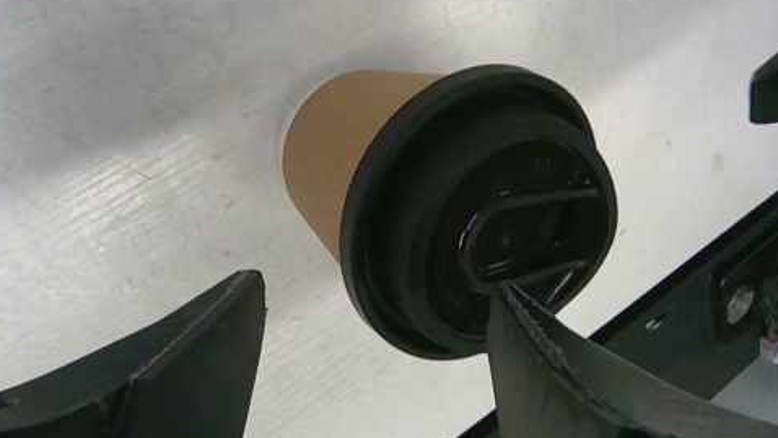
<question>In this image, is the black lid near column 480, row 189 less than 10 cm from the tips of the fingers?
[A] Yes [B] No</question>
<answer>A</answer>
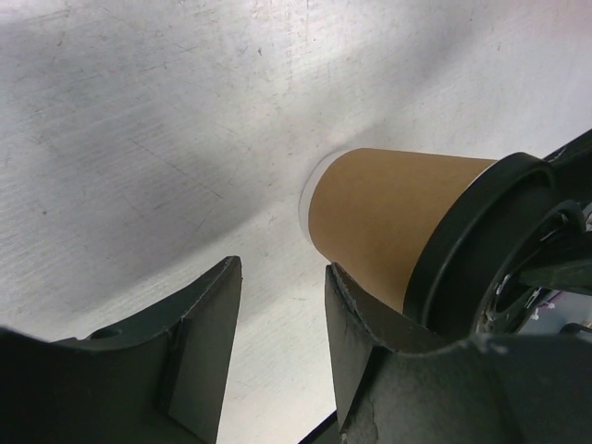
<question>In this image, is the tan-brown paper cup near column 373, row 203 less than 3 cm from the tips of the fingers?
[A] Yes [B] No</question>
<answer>B</answer>
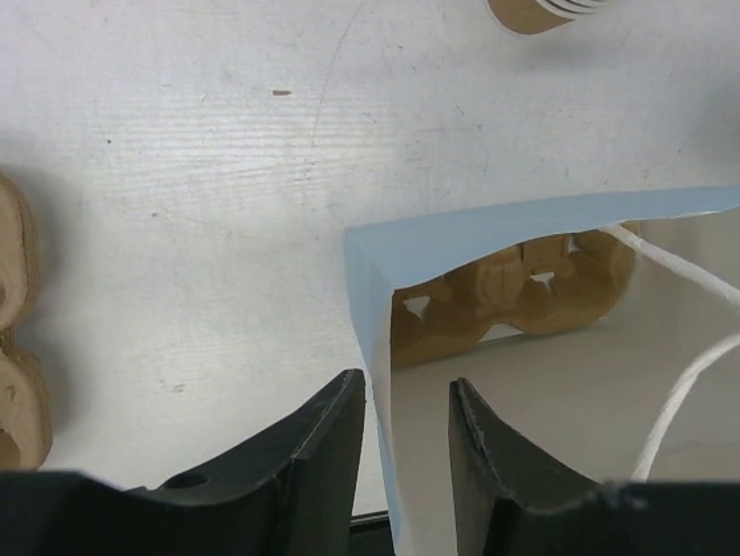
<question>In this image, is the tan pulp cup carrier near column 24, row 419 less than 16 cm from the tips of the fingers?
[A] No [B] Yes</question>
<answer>A</answer>
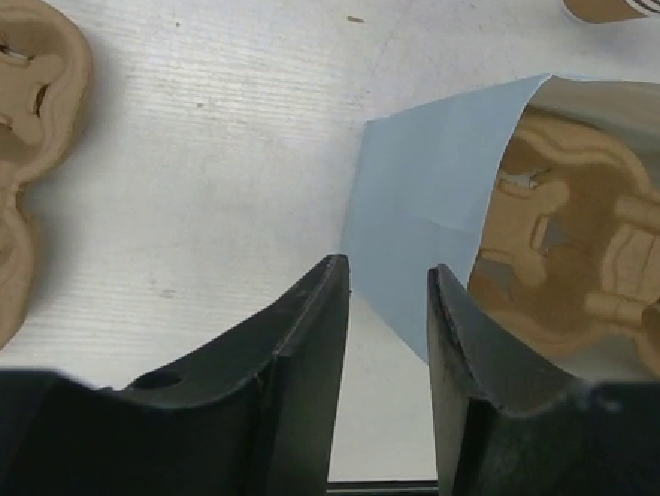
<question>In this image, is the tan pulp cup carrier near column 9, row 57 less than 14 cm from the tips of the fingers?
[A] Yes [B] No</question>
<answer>B</answer>
